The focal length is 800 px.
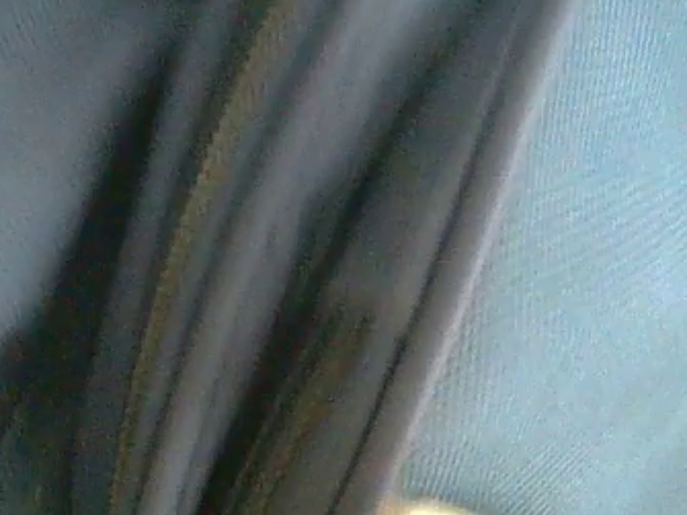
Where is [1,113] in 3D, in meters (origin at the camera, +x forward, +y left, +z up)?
(0.088, 0.039, 0.017)

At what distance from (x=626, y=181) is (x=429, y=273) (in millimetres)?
47

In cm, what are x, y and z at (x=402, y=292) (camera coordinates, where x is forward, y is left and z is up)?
(8.9, -0.6, -0.4)

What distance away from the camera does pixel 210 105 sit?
8.9 cm

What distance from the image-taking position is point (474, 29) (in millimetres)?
96

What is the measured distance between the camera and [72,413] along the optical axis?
0.322 feet

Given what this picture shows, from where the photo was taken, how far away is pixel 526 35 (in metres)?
0.094

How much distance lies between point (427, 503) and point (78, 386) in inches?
1.93

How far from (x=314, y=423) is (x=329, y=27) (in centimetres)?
4.3

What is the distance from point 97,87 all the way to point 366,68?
3.2 centimetres

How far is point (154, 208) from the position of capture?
3.57 inches

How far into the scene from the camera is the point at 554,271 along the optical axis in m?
0.116

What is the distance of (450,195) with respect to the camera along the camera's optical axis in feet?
0.296

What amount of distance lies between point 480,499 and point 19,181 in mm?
79

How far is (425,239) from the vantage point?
90 mm

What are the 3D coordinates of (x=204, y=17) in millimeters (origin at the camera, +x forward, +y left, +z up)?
(89, 16, 27)

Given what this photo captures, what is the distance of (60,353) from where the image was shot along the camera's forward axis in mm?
97

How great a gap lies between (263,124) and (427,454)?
0.049 metres
